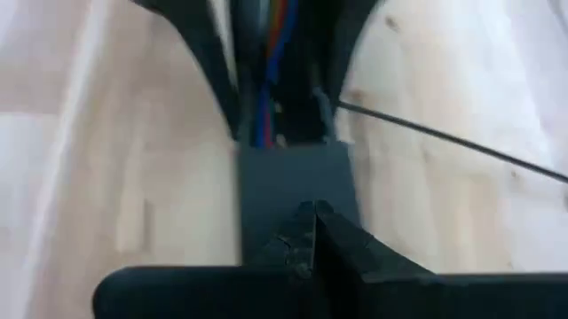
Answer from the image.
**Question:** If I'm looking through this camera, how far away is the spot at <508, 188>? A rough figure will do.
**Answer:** 19 cm

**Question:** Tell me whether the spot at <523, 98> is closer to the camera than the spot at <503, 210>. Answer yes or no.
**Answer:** no

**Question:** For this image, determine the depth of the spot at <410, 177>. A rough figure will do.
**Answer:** 18 cm

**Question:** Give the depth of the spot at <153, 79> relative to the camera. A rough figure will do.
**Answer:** 19 cm

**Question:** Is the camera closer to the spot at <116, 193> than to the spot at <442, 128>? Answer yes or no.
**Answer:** yes

